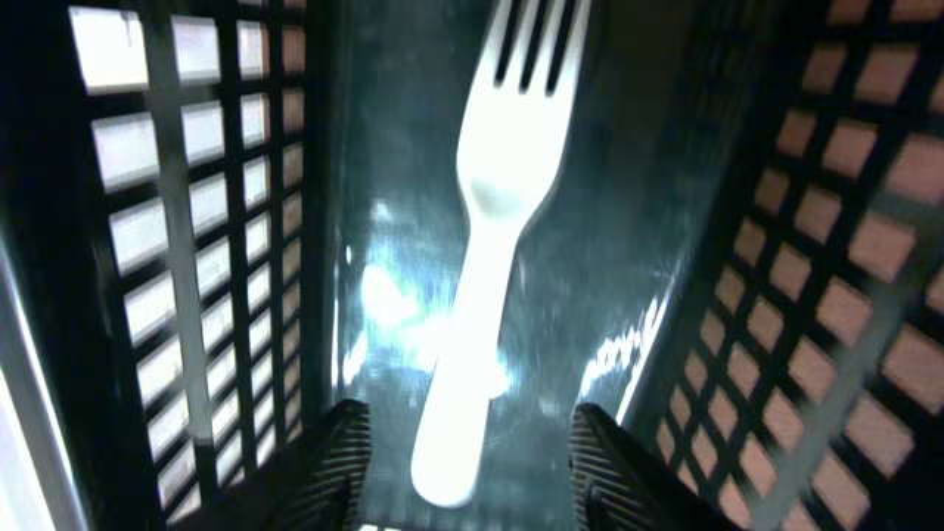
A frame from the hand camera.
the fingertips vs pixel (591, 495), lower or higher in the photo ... Higher.
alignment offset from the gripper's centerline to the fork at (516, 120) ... Right: 1.2 cm; up: 5.4 cm.
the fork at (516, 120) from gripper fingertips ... 7.6 cm.
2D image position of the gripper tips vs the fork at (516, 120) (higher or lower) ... Lower.
